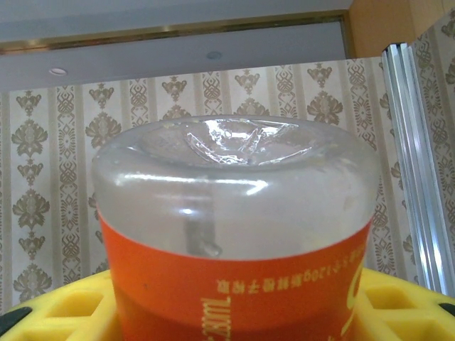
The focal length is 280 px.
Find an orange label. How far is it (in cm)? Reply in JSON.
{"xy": [234, 295], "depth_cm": 4.8}
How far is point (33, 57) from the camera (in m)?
2.246
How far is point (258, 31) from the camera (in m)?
2.251
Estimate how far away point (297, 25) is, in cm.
221.4
